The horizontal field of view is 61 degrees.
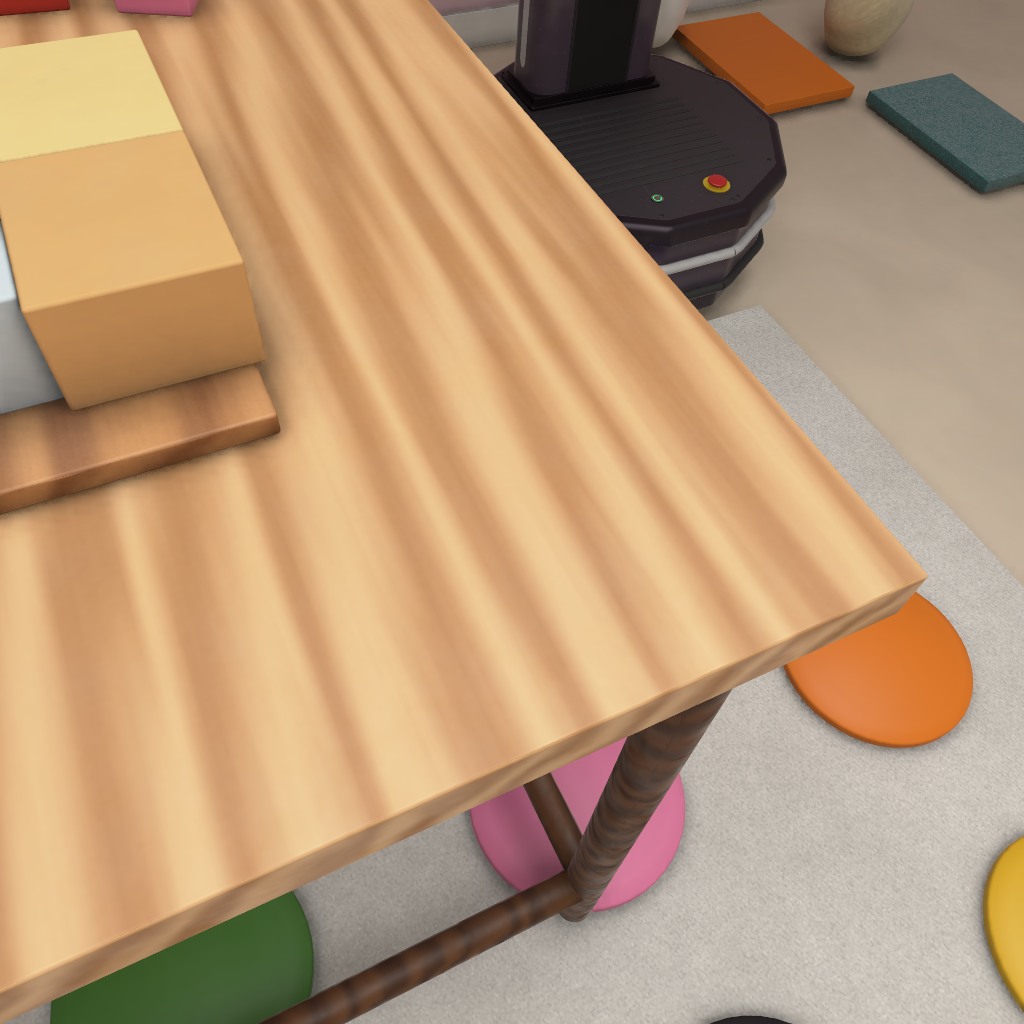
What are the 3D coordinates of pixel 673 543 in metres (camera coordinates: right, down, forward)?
(0.073, 0.014, 0.389)

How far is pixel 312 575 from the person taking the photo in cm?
36.7

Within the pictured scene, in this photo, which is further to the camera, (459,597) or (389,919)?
(389,919)

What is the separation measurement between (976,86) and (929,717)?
76.34 inches

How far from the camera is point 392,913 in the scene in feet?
3.245

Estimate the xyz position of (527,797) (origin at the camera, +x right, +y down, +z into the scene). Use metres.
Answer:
(0.019, 0.347, 1.048)

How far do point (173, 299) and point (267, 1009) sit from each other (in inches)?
32.09

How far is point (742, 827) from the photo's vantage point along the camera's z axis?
1.073 metres

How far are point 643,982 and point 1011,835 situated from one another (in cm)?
51.3

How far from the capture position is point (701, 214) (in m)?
1.437

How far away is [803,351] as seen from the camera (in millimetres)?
1602

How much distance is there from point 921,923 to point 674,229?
1.052m

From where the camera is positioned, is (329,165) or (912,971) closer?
(329,165)

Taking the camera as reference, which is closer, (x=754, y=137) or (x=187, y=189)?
(x=187, y=189)

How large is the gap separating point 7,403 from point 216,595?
135 mm

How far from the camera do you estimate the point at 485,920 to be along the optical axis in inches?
34.46

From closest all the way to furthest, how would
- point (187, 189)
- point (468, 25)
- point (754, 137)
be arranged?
point (187, 189)
point (754, 137)
point (468, 25)

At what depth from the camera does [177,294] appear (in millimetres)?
370

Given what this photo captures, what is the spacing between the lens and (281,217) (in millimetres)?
510

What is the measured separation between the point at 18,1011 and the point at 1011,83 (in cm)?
285.1

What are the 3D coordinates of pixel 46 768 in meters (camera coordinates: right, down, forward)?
(-0.168, 0.093, 0.312)

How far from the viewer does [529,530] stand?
1.273 feet

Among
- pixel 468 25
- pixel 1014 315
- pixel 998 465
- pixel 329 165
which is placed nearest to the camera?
pixel 329 165
